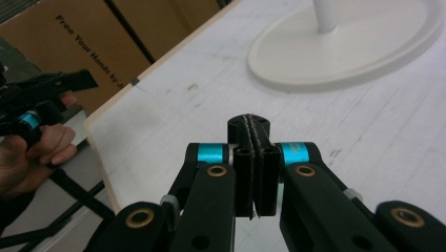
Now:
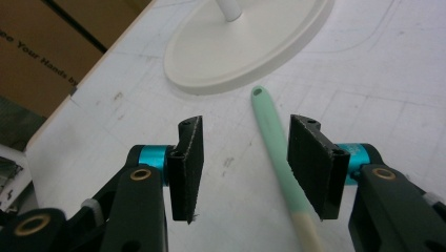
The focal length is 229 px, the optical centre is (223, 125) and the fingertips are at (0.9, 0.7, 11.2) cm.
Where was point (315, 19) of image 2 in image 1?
[426, 38]
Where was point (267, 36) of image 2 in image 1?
[370, 48]
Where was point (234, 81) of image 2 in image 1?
[330, 84]
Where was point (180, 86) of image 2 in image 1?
[268, 82]
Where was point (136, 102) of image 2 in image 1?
[214, 93]
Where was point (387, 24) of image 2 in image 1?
out of view
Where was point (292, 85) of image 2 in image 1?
[404, 93]
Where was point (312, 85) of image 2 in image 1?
[429, 94]
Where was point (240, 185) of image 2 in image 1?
[353, 174]
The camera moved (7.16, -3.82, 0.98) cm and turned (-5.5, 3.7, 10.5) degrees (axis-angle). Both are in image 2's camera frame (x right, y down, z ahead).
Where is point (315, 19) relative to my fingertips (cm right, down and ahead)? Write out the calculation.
Same point in image 1: (426, 38)
Lens distortion: small
With the camera's turn undone = (426, 38) rotated by (5.5, -3.7, -10.5) degrees = (389, -18)
Disparity in x = 389 - 315 = 74 px
Pixels from centre = 389 - 223 = 166 px
Depth = (focal length · move right - pixels from centre · move ahead) / disparity = (229 · 7.16 - 166 · 0.98) / 74 = (1639.64 - 162.68) / 74 = 1476.96 / 74 = 20.0 cm
Right of the camera = (x - centre x) · depth / focal length = (315 - 223) · 20.0 / 229 = 8.0 cm
Down from the camera = (y - centre y) · depth / focal length = (19 - 125) · 20.0 / 229 = -9.3 cm
From the fingertips = (right, down, depth) - fingertips = (8.0, -9.3, 20.0) - (0.9, 0.7, 11.2) = (7.1, -10.0, 8.8) cm
Between the fingers? no
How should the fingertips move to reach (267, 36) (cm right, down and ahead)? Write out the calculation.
Same point in image 1: (370, 48)
Lens distortion: small
With the camera's turn undone = (370, 48) rotated by (5.5, -3.7, -10.5) degrees = (337, 1)
Disparity in x = 337 - 267 = 70 px
Pixels from centre = 337 - 223 = 114 px
Depth = (focal length · move right - pixels from centre · move ahead) / disparity = (229 · 7.16 - 114 · 0.98) / 70 = (1639.64 - 111.72) / 70 = 1527.92 / 70 = 21.8 cm
Right of the camera = (x - centre x) · depth / focal length = (267 - 223) · 21.8 / 229 = 4.2 cm
Down from the camera = (y - centre y) · depth / focal length = (36 - 125) · 21.8 / 229 = -8.5 cm
From the fingertips = (right, down, depth) - fingertips = (4.2, -8.5, 21.8) - (0.9, 0.7, 11.2) = (3.3, -9.2, 10.6) cm
Between the fingers? no
